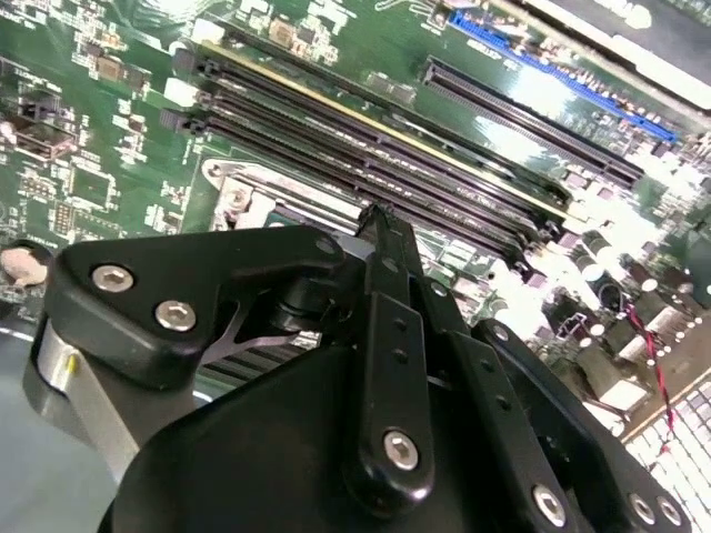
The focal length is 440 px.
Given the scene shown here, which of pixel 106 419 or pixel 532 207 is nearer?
pixel 106 419

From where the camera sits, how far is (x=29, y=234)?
7.70 inches

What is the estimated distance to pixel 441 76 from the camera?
146mm

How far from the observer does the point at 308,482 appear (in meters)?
0.062

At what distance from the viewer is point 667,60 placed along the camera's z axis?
0.088 meters

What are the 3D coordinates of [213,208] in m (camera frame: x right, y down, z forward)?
(-0.059, -0.023, 0.185)

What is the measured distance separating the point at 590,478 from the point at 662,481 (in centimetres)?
12.6

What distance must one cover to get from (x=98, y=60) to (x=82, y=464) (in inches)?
6.39

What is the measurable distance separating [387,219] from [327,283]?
5.2 centimetres

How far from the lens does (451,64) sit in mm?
153

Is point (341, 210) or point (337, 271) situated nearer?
point (337, 271)

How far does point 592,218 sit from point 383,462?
0.161 meters

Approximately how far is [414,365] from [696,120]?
0.079 m

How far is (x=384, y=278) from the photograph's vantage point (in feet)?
0.375

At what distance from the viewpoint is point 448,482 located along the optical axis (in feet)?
0.235

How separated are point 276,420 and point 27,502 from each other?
0.162m

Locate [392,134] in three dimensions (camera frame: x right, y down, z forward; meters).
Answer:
(0.014, -0.047, 0.160)

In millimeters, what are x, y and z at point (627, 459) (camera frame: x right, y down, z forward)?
(58, 41, 92)

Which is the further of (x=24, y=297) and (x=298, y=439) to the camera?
(x=24, y=297)

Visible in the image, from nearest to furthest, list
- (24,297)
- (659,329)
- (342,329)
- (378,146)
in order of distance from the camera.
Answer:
1. (342,329)
2. (378,146)
3. (659,329)
4. (24,297)

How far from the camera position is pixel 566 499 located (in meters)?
0.070

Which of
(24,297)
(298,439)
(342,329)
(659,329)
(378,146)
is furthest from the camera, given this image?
(24,297)

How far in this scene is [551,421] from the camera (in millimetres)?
102
